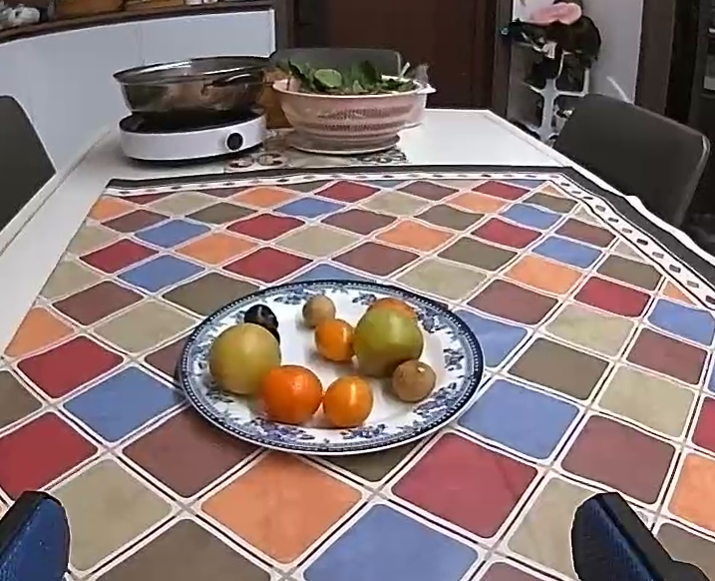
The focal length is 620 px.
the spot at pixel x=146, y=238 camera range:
26.1 in
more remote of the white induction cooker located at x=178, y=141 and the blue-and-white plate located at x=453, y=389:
the white induction cooker
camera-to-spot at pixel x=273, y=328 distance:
17.9 in
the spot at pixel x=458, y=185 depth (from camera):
33.2 in
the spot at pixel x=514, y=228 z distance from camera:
27.6 in
